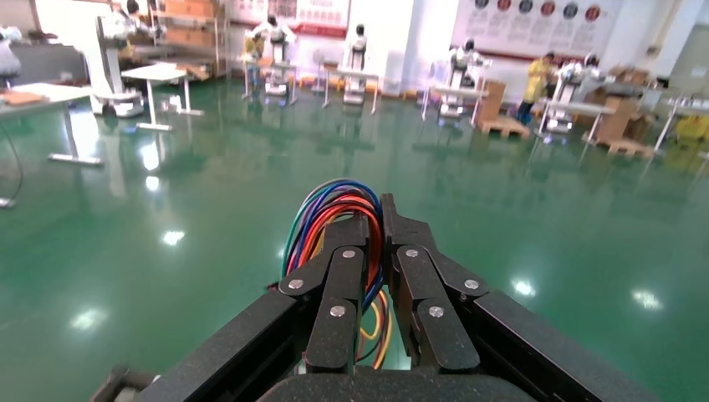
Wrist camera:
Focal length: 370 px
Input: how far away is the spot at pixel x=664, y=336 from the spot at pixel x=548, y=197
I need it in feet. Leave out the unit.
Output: 5.8
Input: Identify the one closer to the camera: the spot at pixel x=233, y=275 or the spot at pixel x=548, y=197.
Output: spot at pixel x=233, y=275
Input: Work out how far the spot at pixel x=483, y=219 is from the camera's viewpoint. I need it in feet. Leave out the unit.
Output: 10.8
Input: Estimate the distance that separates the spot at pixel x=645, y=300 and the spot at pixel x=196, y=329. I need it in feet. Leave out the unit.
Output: 9.5
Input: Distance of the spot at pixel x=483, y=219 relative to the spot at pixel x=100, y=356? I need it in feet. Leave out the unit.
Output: 9.5
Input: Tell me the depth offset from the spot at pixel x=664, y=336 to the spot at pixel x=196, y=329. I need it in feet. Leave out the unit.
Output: -1.0
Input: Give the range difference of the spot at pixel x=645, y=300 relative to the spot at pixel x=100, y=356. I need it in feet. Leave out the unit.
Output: 2.6
